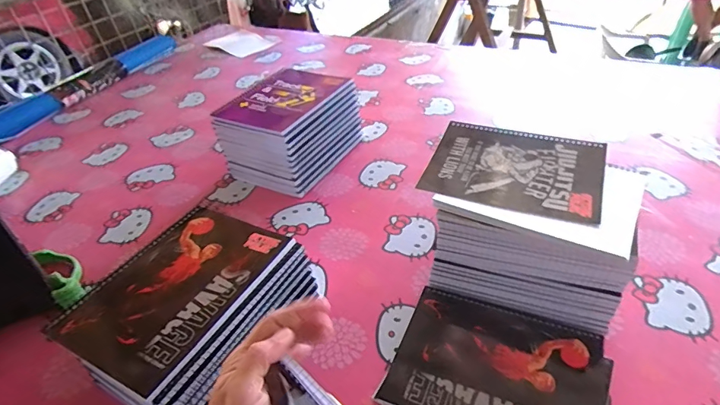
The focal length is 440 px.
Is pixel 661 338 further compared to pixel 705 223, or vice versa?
pixel 705 223

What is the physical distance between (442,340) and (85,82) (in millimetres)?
1077

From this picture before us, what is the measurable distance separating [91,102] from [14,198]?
364 mm

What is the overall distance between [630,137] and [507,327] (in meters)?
0.494

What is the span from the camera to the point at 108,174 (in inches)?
32.82

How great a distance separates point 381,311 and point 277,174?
0.300 m

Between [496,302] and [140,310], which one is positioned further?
[496,302]

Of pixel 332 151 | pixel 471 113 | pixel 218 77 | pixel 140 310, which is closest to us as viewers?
pixel 140 310

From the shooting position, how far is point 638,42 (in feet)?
6.827

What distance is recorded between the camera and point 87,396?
480mm

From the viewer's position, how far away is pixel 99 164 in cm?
86.0

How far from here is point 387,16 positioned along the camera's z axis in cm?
251.1

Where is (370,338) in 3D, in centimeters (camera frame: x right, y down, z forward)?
(1.3, 15.4, 49.6)

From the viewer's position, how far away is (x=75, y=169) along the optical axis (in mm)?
857

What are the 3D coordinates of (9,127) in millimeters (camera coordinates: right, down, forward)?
(-754, -163, 980)

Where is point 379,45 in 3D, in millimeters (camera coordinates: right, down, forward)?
(54, -439, 1212)

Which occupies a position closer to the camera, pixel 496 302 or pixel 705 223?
pixel 496 302

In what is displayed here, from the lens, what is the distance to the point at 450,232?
484 millimetres

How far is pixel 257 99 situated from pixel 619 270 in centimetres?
57.3

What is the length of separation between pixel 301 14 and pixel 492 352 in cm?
154.4

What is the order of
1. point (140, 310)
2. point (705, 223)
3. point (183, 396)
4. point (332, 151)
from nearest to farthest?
point (183, 396), point (140, 310), point (705, 223), point (332, 151)

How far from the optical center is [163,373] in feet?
1.244

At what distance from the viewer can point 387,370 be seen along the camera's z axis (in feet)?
1.498
